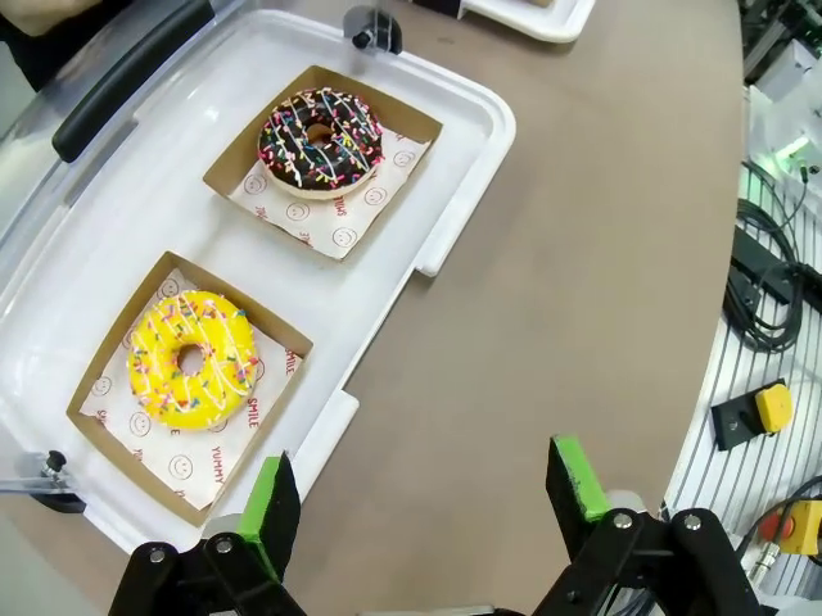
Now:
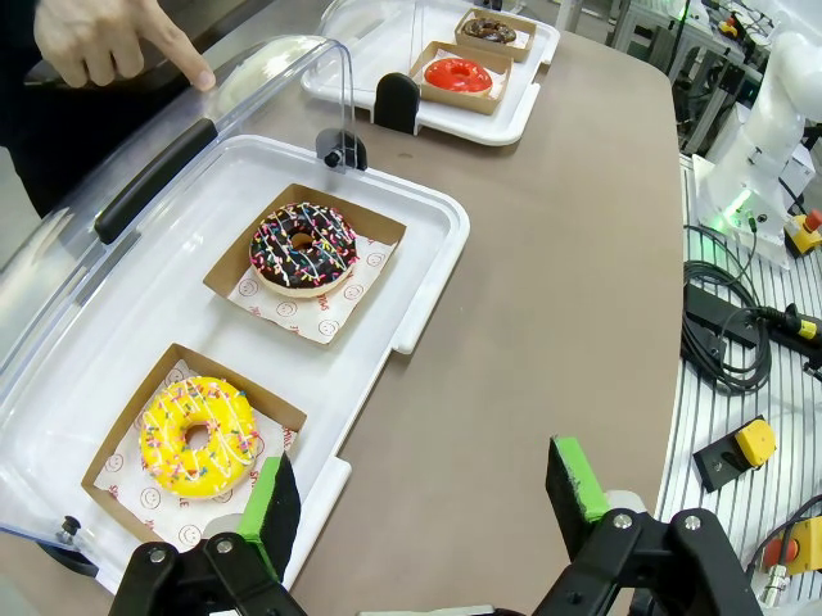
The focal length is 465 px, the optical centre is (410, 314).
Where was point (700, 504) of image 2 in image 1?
[709, 461]
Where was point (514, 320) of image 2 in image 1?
[554, 245]
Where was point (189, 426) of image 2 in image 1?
[182, 347]
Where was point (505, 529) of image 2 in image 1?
[517, 481]
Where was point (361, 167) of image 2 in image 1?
[395, 50]
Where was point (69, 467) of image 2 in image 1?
[56, 387]
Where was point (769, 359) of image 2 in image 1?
[800, 321]
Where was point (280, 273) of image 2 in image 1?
[292, 172]
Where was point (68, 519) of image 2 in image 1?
[53, 454]
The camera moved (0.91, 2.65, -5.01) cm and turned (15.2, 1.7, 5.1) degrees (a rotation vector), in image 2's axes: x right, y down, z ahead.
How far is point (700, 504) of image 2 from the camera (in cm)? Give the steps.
Match in image 1: (709, 461)
Lens distortion: too large to triangulate
Depth by eye: about 47.4 cm
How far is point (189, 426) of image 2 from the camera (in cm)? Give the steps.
Match in image 1: (182, 347)
Lens distortion: too large to triangulate
Depth by eye: about 30.9 cm
